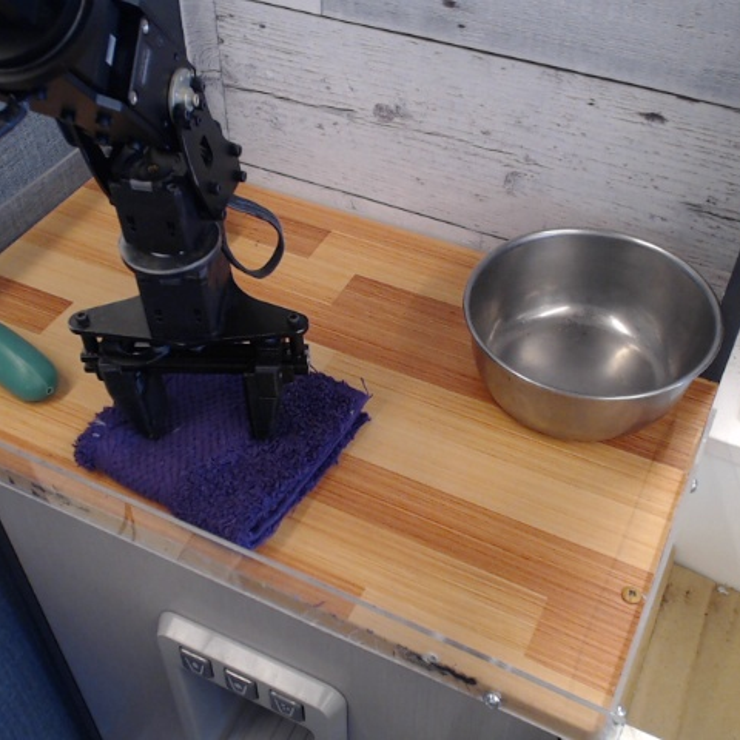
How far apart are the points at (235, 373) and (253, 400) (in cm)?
1.5
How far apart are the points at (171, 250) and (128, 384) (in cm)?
8.0
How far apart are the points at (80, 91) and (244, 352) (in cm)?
15.9
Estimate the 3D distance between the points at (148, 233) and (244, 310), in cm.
6.4
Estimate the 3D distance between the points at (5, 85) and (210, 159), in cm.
8.4
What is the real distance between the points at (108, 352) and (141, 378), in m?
0.020
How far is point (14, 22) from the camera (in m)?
0.236
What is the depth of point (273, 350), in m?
0.404
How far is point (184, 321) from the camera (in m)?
0.387
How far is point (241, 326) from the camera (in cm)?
39.9
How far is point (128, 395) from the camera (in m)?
0.417
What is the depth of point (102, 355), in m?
0.410
